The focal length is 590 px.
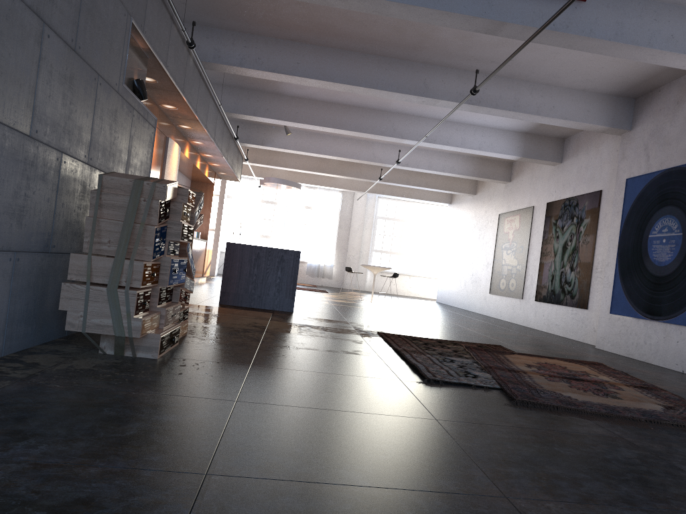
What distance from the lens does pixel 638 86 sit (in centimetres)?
874

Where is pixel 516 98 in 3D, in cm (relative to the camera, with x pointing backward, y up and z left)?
(-905, 261, -226)

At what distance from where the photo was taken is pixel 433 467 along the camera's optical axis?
8.08 ft

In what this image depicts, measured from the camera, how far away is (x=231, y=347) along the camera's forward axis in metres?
5.01

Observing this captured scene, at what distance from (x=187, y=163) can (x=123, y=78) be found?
21.7 feet

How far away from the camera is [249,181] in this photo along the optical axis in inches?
889

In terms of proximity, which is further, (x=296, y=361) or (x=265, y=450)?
(x=296, y=361)

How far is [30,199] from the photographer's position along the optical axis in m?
3.67

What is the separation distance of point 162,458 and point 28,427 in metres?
0.61

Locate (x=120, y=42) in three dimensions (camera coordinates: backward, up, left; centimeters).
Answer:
(-495, 190, 207)

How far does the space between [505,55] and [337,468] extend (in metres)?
7.27

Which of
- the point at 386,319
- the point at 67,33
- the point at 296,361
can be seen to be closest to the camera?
the point at 67,33

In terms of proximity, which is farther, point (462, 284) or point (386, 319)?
point (462, 284)

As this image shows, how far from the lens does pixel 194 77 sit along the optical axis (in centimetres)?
814

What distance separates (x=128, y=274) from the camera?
12.7ft

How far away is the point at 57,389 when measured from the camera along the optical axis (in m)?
2.96

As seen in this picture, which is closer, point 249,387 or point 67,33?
point 249,387

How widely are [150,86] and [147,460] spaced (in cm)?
626

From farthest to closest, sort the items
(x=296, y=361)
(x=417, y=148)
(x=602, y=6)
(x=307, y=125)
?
(x=417, y=148), (x=307, y=125), (x=602, y=6), (x=296, y=361)

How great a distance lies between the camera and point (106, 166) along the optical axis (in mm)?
5006

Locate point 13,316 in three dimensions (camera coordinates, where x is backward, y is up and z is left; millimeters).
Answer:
(-3631, -284, 2174)

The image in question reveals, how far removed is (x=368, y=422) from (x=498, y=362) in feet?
10.5

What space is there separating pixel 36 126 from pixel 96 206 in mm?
619
